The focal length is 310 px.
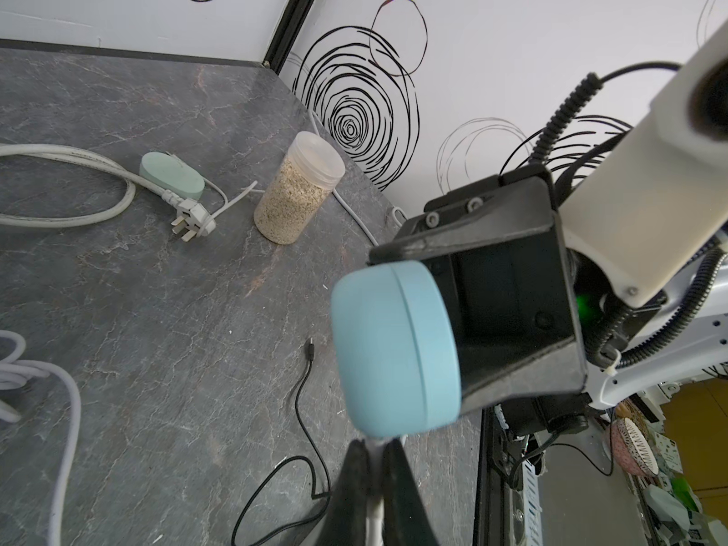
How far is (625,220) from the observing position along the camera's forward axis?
118 millimetres

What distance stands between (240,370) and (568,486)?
0.605 m

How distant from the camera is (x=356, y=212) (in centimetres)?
57.7

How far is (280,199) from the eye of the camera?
368 mm

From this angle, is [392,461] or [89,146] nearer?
[392,461]

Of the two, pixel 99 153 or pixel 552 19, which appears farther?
pixel 552 19

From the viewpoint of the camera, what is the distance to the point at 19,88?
309 mm

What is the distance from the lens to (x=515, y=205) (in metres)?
0.114

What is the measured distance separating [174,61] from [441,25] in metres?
0.460

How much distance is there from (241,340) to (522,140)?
1.983ft

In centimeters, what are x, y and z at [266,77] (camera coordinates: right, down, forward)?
(-19.7, -37.3, 63.5)

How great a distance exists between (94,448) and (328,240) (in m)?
0.338

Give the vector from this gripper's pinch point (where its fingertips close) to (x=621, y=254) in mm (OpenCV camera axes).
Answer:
(102, -58, 26)

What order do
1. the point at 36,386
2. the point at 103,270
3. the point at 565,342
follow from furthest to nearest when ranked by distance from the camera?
the point at 103,270
the point at 36,386
the point at 565,342

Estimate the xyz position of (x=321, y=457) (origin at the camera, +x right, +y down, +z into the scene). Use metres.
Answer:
(-0.040, 0.168, 0.298)

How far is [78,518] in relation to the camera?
19.0 centimetres

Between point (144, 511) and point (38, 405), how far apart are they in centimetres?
9.4

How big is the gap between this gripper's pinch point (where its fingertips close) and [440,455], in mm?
355

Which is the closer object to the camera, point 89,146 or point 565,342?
point 565,342

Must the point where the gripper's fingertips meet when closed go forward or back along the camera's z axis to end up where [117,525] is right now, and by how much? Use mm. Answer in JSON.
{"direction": "forward", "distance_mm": 102}

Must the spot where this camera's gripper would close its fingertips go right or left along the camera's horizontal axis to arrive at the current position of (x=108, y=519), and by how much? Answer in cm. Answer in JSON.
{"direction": "left", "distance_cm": 16.4}

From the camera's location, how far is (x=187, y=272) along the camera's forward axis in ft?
1.027

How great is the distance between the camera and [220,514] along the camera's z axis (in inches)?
9.06

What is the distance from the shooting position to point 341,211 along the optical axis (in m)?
0.545

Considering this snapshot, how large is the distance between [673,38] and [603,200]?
1.965ft

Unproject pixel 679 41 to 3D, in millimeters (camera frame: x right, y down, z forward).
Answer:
(490, -336, 459)

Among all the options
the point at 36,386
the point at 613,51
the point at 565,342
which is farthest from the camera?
the point at 613,51
